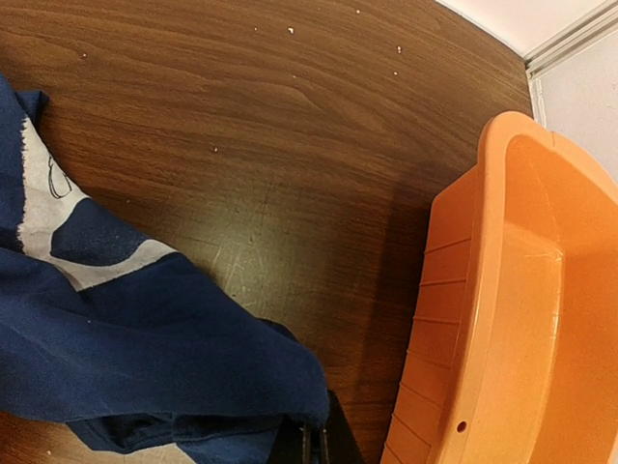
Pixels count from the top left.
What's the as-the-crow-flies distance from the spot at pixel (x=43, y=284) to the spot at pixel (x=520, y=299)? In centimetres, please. They're about 39.8 cm apart.
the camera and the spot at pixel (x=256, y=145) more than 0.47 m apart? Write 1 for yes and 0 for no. 0
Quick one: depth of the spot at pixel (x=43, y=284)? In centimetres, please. About 14.6 cm.
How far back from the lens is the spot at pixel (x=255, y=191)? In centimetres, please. Looks like 22.6 cm.
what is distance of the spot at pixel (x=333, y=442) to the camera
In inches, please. It's about 2.5 in away.
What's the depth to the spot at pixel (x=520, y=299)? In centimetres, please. The spot at pixel (x=520, y=299) sits about 28.4 cm away.
